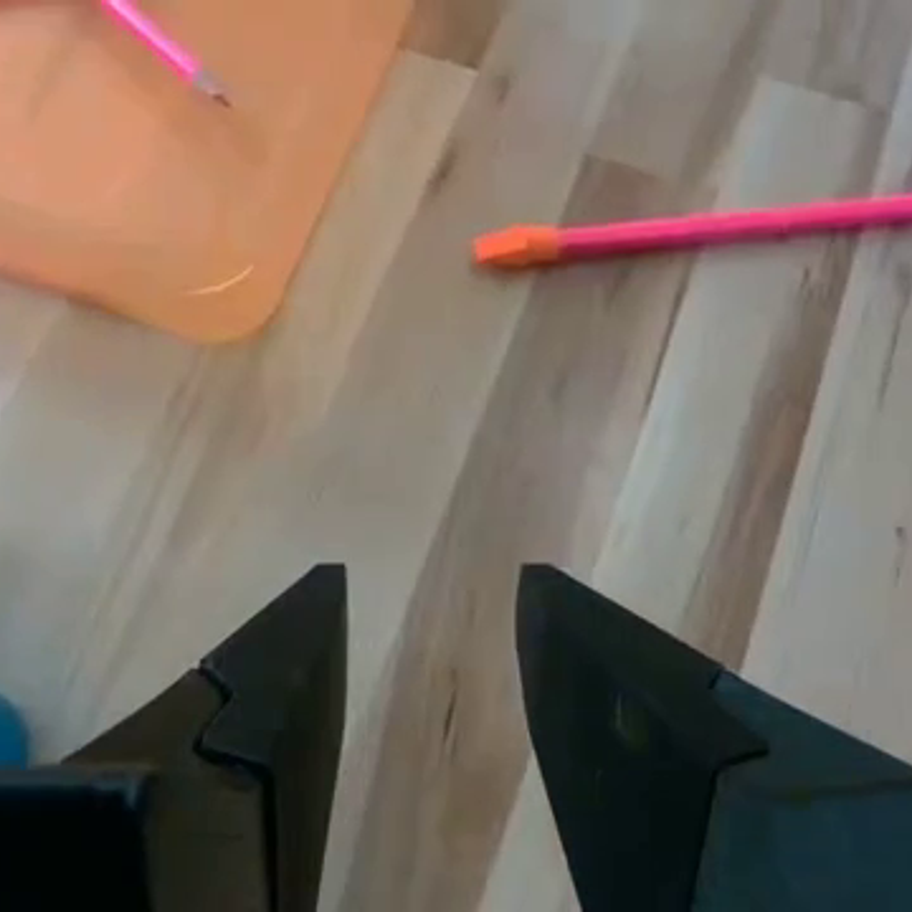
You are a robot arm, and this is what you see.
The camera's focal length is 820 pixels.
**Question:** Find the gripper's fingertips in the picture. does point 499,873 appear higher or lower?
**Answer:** lower

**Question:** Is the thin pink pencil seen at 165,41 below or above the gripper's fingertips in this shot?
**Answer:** above

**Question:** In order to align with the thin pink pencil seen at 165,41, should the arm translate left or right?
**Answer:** left

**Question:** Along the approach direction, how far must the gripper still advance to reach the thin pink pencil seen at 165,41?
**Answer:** 22.0 cm

